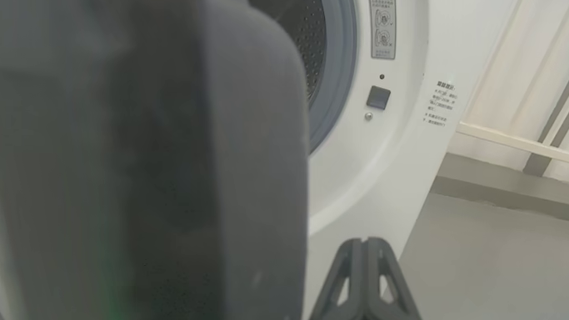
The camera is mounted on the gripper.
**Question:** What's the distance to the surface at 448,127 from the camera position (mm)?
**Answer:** About 428mm from the camera.

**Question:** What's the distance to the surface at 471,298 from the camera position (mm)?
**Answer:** About 886mm from the camera.

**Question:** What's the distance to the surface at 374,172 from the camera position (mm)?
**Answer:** About 455mm from the camera.

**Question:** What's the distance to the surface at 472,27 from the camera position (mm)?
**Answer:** About 381mm from the camera.

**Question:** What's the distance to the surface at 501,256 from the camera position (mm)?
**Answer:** About 1080mm from the camera.

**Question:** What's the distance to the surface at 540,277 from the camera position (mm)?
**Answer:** About 1014mm from the camera.

